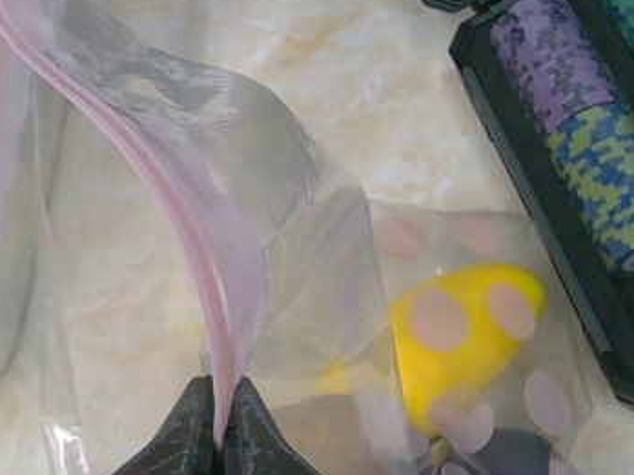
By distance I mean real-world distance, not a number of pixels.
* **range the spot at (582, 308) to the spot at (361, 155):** 0.166 m
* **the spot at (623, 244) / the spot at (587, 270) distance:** 0.020 m
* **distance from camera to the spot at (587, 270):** 0.346 m
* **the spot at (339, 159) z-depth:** 0.469 m
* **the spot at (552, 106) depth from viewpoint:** 0.366 m
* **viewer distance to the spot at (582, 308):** 0.350 m
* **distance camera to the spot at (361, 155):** 0.467 m
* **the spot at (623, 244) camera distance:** 0.332 m
